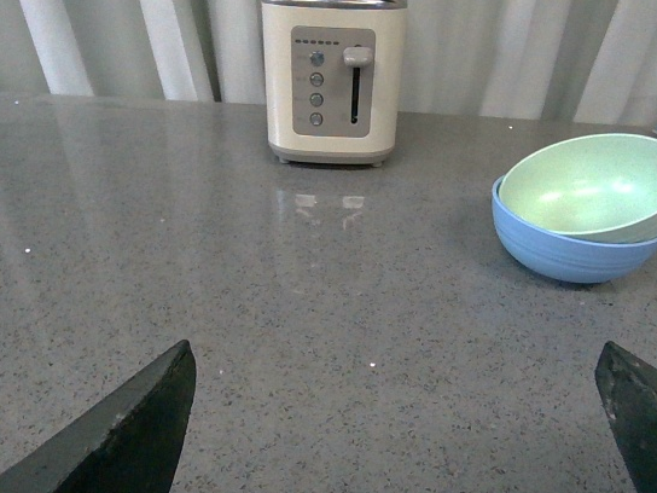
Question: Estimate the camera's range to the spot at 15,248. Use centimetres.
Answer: 41.1 cm

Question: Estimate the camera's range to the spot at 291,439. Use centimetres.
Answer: 25.4 cm

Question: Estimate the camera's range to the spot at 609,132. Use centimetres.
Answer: 73.4 cm

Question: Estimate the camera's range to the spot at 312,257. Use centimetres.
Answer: 40.7 cm

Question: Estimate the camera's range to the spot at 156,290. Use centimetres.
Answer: 36.3 cm

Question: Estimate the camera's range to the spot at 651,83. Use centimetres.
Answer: 74.2 cm

